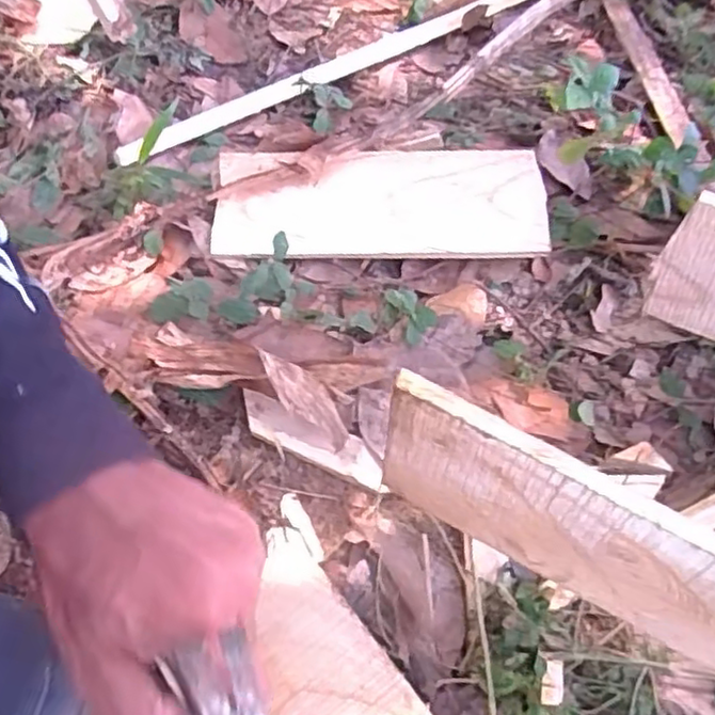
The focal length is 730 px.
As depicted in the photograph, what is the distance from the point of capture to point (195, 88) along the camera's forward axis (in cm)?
77.6

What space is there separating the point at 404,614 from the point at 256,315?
28.0 centimetres

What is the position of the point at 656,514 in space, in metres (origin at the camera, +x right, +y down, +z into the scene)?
(0.143, 0.075, 0.347)

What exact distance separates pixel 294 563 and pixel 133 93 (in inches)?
20.93

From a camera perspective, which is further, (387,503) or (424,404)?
(387,503)

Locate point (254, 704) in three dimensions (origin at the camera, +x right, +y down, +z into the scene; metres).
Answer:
(-0.033, 0.111, 0.233)

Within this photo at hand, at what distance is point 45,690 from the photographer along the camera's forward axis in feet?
1.408

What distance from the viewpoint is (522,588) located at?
0.502m

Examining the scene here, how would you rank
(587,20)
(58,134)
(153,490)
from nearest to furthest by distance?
(153,490) → (58,134) → (587,20)

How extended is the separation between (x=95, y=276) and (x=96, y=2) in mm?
302

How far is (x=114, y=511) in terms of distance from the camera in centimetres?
27.8

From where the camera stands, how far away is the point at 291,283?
0.617 meters

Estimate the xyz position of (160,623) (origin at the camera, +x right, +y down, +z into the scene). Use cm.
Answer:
(-6.9, 9.4, 25.5)

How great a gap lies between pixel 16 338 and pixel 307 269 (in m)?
0.364

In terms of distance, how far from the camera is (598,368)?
0.611 meters

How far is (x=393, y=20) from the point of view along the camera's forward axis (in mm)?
853

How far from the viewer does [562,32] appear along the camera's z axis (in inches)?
34.79

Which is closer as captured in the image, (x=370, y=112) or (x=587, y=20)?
(x=370, y=112)

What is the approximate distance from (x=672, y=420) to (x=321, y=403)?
0.922 feet

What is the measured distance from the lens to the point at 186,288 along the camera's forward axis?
0.625 meters

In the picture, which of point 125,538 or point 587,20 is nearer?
point 125,538

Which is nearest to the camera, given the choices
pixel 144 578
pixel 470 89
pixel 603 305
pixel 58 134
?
pixel 144 578

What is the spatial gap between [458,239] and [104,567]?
0.480 m
